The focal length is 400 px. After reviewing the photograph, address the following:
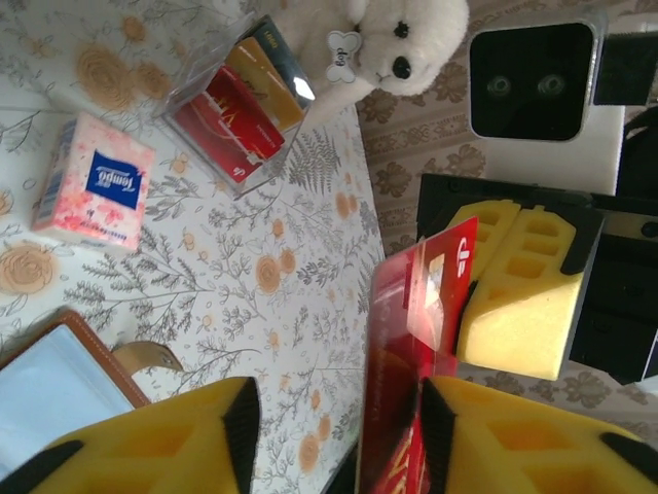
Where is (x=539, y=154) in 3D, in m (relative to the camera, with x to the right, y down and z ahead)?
(0.084, -0.038, 0.161)

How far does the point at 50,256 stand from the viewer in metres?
0.23

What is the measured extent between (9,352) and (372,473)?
219 millimetres

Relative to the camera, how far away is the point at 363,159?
0.69 m

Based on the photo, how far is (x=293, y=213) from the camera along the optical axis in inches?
18.68

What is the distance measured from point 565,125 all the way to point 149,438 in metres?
0.16

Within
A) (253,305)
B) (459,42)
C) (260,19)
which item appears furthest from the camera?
(459,42)

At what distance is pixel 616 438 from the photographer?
6.2 centimetres

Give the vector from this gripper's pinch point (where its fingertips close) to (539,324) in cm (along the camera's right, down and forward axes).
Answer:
(5.6, -1.3, 1.7)

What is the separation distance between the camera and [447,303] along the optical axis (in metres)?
0.10

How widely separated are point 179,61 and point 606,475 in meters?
0.39

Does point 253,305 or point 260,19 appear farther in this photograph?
point 253,305

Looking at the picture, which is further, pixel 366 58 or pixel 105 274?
pixel 366 58

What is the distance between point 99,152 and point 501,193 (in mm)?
224

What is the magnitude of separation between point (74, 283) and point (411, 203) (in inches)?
23.92

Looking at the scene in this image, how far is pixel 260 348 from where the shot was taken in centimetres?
39.1

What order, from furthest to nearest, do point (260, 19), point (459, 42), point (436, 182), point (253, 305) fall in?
point (459, 42), point (253, 305), point (260, 19), point (436, 182)

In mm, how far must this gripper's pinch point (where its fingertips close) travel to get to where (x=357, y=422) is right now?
500

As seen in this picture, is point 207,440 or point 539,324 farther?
point 539,324

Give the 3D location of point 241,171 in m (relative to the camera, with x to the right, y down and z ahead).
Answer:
(-0.085, -0.071, 0.371)

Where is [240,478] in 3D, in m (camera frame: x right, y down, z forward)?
(-0.020, 0.050, 0.086)

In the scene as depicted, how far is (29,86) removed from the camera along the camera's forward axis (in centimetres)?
23.4

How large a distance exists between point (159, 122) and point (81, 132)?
0.302 ft

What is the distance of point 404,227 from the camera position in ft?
2.53

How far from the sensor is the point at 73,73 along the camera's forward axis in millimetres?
259

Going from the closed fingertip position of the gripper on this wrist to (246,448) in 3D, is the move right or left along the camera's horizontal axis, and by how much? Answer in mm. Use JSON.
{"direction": "left", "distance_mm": 21}

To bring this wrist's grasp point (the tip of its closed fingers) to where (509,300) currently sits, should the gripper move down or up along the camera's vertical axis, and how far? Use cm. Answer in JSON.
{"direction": "up", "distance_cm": 2.0}
